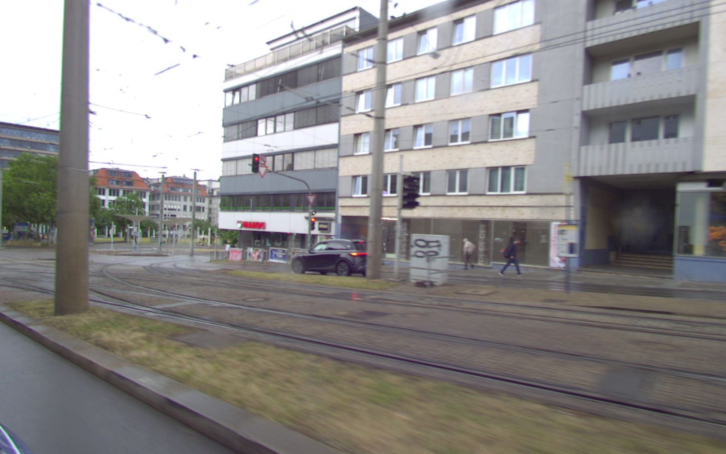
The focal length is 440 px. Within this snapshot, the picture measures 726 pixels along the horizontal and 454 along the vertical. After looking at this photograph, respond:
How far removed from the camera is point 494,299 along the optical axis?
1082cm

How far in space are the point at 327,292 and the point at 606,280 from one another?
39.6 feet

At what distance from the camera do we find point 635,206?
25247 millimetres

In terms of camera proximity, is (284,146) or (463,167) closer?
(463,167)

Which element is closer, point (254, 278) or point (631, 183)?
point (254, 278)

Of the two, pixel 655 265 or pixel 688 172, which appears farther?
pixel 655 265

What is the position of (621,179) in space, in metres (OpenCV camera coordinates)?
(12.63, -2.27, 21.47)

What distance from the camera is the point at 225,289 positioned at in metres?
13.2

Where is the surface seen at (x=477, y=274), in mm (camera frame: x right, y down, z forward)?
(5478, 2208, 21012)

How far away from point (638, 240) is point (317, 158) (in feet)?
69.0

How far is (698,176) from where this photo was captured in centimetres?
1745

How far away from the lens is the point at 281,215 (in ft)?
113

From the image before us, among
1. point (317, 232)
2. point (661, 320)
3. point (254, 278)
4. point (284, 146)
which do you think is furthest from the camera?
point (284, 146)

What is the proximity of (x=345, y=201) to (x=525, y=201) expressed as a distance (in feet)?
40.4

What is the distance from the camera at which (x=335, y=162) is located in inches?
1215

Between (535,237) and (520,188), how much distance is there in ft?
27.9

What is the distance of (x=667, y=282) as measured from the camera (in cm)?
1678

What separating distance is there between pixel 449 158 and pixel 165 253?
179 ft

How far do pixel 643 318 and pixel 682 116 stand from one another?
1473cm

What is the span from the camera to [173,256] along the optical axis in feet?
186

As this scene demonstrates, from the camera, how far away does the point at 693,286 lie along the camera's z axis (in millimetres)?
15396

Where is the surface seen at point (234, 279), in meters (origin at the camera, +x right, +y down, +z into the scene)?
(-5.03, 2.00, 17.09)

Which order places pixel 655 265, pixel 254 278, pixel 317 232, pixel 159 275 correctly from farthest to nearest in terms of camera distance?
pixel 317 232 → pixel 655 265 → pixel 159 275 → pixel 254 278
